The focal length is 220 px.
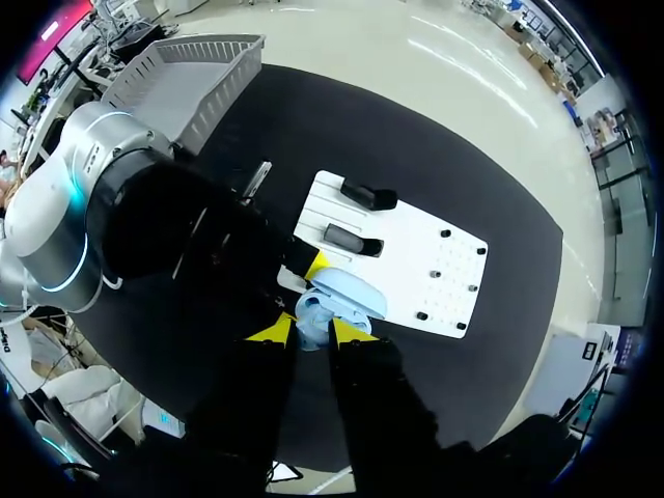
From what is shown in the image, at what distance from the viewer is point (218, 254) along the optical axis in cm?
13.9

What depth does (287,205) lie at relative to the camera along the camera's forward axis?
0.277m

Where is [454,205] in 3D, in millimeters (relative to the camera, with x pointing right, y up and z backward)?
(211, 57, -293)

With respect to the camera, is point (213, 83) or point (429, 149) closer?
point (213, 83)

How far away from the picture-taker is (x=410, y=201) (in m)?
0.288

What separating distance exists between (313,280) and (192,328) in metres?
0.238

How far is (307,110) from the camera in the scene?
11.67 inches

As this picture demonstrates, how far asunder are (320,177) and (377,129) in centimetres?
12.9

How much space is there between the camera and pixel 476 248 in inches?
11.15

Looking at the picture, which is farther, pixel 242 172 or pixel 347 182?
pixel 242 172

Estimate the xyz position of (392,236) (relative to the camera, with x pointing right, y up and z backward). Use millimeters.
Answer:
(95, 8, -276)

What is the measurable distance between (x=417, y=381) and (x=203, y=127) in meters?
0.499

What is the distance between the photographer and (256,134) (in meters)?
0.287

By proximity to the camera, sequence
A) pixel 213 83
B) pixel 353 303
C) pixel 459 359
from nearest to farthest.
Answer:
pixel 353 303 → pixel 213 83 → pixel 459 359

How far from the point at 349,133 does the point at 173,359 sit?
0.433 m

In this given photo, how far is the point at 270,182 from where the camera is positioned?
0.280 m

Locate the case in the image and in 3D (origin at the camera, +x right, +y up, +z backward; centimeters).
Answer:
(352, 294), at (1.7, -2.8, -11.4)

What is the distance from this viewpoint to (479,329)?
276 millimetres
